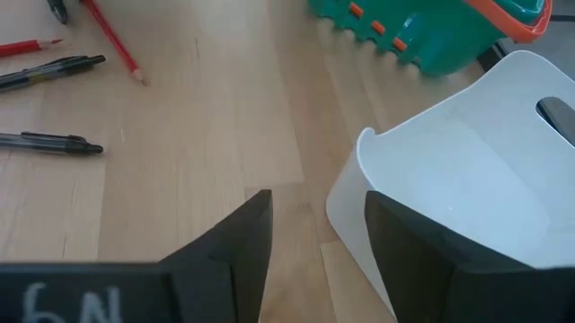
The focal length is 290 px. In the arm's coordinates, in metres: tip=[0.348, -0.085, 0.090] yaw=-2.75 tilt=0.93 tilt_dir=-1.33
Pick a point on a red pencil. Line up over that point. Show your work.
Red pencil: at (128, 61)
Spot straight below the gripper: (272, 266)
Gap right in the picture ≈ -0.128 m
Gap up in the picture ≈ 0.157 m
Picture right, in the arm's axes = (cos(yaw), sin(yaw)) = (cos(-2.75), sin(-2.75)) = (-0.924, -0.382)
Picture up, in the arm's axes = (-sin(yaw), cos(yaw)) = (0.382, -0.924)
Move = gap right × picture right + gap up × picture up = -0.128 × (-0.924, -0.382) + 0.157 × (0.382, -0.924) = (0.178, -0.096) m
New position = tip + move = (0.348, -0.085) + (0.178, -0.096) = (0.526, -0.181) m
Distance to move = √(0.178² + (-0.096)²) = 0.202 m
Already lined up (within 0.02 m)? 0.202 ≥ 0.02, so no
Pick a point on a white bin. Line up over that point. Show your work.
White bin: at (472, 162)
Spot straight below the gripper: (272, 266)
Gap right in the picture ≈ 0.179 m
Gap up in the picture ≈ 0.096 m
Picture right, in the arm's axes = (cos(yaw), sin(yaw)) = (cos(-2.75), sin(-2.75)) = (-0.924, -0.382)
Picture up, in the arm's axes = (-sin(yaw), cos(yaw)) = (0.382, -0.924)
Move = gap right × picture right + gap up × picture up = 0.179 × (-0.924, -0.382) + 0.096 × (0.382, -0.924) = (-0.129, -0.157) m
New position = tip + move = (0.348, -0.085) + (-0.129, -0.157) = (0.219, -0.242) m
Distance to move = √((-0.129)² + (-0.157)²) = 0.203 m
Already lined up (within 0.02 m)? 0.203 ≥ 0.02, so no
